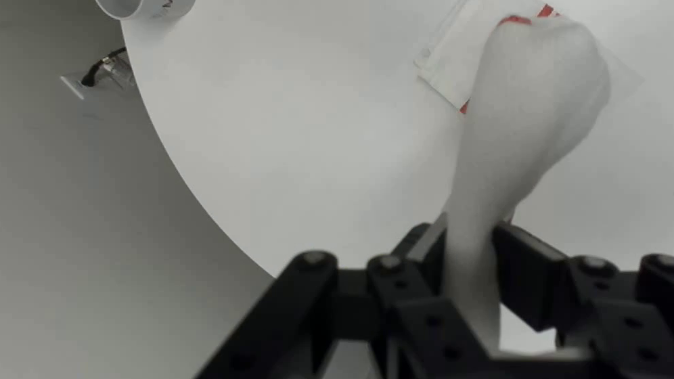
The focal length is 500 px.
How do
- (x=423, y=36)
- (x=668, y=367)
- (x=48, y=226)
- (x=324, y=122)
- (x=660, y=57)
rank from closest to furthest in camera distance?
1. (x=668, y=367)
2. (x=660, y=57)
3. (x=423, y=36)
4. (x=324, y=122)
5. (x=48, y=226)

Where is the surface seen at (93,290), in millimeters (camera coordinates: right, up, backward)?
(-416, -172, -885)

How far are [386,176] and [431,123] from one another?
0.313 feet

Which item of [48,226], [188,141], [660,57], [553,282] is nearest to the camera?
[553,282]

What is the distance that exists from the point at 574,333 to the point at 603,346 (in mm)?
22

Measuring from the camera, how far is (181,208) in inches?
44.85

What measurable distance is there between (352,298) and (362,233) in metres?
0.57

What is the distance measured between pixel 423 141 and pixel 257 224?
297 millimetres

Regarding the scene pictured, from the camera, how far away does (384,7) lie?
1.874ft

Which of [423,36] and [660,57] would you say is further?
[423,36]

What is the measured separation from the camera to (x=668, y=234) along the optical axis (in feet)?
1.72

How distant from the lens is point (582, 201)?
0.55 metres

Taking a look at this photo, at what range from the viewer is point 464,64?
55.7cm

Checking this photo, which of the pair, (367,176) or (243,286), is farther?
(243,286)

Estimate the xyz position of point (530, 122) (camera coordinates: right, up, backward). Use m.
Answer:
(0.055, 0.019, -0.139)

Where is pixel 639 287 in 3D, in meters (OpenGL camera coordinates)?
(0.076, -0.025, -0.120)

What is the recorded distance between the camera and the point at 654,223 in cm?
52.8

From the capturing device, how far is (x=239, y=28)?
66.4 centimetres

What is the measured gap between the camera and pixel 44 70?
1160 millimetres

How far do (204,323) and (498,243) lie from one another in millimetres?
912

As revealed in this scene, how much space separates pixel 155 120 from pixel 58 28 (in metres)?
0.72

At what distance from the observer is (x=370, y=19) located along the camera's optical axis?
584 millimetres

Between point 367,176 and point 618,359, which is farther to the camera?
point 367,176
